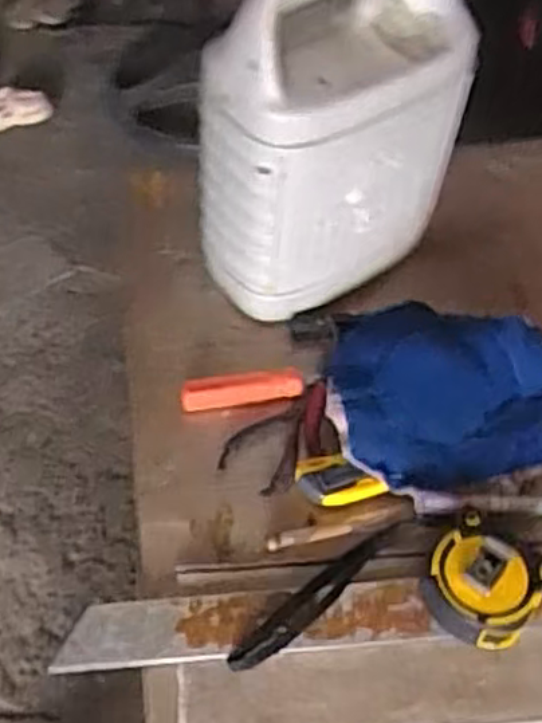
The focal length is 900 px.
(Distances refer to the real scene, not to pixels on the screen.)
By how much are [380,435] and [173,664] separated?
200 millimetres

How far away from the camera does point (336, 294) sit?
0.714 m

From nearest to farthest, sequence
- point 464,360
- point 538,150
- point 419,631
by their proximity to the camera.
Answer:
1. point 419,631
2. point 464,360
3. point 538,150

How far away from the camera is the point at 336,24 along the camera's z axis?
581 millimetres

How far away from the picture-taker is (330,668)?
1.787 ft

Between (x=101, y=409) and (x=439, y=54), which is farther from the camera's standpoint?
(x=101, y=409)

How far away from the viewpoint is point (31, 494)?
4.987 ft

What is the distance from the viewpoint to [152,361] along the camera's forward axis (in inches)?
27.49

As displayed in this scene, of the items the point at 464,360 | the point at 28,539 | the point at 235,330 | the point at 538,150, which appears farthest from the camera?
the point at 28,539

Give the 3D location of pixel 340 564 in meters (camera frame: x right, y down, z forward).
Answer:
(0.044, 0.130, 0.582)

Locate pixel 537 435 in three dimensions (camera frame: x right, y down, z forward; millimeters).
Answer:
(181, 50, 625)

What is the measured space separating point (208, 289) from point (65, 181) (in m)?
1.496

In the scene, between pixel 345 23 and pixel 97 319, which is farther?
pixel 97 319

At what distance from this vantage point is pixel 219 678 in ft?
1.761

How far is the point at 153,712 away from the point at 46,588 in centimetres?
94.1

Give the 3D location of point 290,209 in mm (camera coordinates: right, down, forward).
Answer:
(13, -102, 605)

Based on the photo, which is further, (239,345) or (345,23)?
(239,345)

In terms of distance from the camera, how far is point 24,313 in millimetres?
1806

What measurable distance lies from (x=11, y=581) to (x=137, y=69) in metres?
1.408

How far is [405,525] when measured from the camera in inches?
23.31

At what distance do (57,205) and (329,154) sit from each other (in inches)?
61.51

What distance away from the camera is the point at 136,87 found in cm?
223.0

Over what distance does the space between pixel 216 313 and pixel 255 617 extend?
0.255 m
